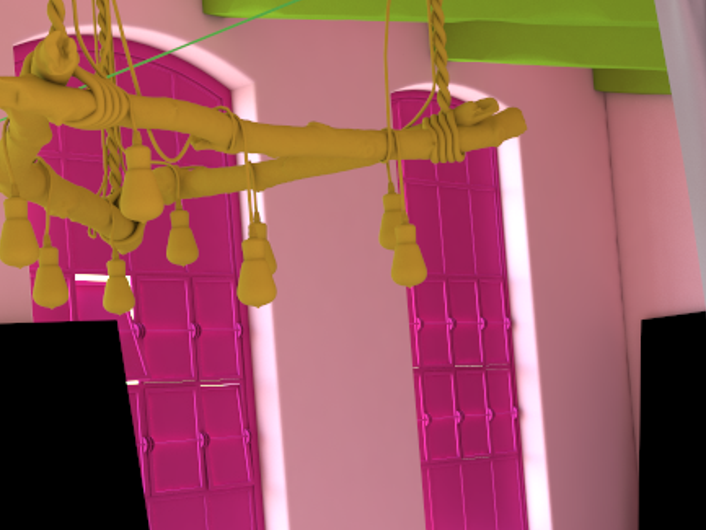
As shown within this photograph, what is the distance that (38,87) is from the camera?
3.24 metres

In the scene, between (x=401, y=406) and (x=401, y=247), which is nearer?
(x=401, y=247)

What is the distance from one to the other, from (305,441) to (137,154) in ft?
15.3

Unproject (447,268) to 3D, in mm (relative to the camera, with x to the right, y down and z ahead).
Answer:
(608, 24, 9285)

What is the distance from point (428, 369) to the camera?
901 centimetres

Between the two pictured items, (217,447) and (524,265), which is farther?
(524,265)

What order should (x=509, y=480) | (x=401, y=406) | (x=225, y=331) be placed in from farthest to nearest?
(x=509, y=480) > (x=401, y=406) > (x=225, y=331)

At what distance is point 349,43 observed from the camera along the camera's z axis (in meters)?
8.58

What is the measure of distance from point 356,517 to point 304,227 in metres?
1.66

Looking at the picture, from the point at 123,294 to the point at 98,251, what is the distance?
276 cm

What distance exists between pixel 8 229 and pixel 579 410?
6.62m

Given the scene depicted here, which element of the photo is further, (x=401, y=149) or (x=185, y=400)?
(x=185, y=400)

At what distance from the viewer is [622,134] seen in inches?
406

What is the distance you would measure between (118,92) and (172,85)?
14.8 ft

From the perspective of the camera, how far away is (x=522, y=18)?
6.29 m

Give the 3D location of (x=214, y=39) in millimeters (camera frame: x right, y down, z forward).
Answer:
(-734, -1189, 7833)

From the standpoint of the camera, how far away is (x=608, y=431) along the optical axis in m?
9.94

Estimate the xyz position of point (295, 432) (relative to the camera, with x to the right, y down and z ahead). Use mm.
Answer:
(-311, 917, 7855)

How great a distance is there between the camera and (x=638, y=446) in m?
10.1

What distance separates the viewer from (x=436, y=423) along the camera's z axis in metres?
9.00

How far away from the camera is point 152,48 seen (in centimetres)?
778

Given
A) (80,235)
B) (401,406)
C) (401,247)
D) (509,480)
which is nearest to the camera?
(401,247)

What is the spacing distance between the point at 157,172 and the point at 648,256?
6.06m
